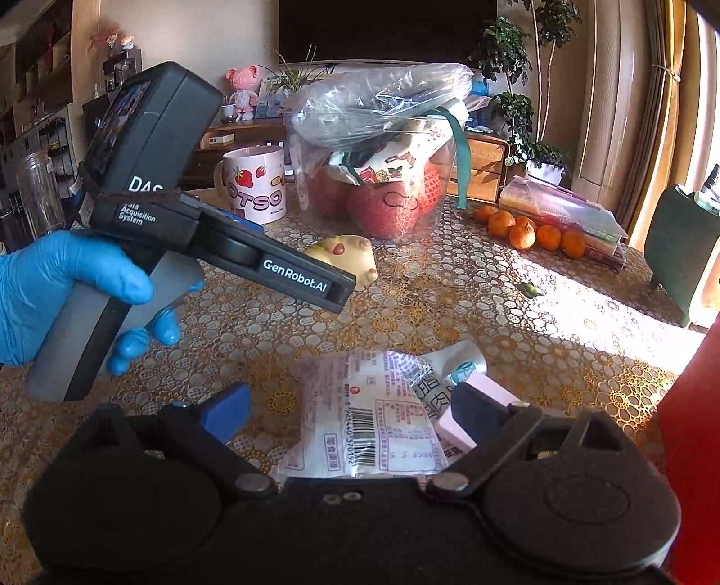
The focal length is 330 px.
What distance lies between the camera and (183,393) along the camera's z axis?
0.203m

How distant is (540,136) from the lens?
4.370 ft

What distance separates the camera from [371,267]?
0.275 m

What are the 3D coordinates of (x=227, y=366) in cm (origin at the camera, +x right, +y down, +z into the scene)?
(-8.9, 4.2, 22.5)

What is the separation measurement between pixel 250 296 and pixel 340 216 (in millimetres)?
155

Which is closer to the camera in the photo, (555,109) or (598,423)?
(598,423)

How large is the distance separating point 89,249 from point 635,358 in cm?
39.6

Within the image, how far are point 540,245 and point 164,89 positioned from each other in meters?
0.435

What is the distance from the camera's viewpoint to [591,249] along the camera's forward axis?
0.366m

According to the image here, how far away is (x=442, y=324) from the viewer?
265mm

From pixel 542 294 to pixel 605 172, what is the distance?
4.649 ft

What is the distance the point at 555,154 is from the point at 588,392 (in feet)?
5.049

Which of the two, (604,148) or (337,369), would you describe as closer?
(337,369)

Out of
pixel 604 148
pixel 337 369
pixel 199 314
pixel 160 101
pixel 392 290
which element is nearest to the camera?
pixel 160 101

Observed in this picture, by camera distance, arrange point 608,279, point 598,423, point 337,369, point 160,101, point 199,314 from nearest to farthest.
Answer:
point 598,423
point 160,101
point 337,369
point 199,314
point 608,279

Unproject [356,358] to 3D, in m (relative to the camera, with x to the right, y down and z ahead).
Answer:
(0.002, 0.026, 0.171)

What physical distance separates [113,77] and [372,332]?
300.6cm

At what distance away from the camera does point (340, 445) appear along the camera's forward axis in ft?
0.443

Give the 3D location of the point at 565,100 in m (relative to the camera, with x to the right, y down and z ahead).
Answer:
(1.063, -1.031, 1.180)

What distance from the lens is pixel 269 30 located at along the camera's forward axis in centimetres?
146.1

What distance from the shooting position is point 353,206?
14.43 inches

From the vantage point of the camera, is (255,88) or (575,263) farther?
(255,88)

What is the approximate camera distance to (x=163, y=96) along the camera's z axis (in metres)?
0.098
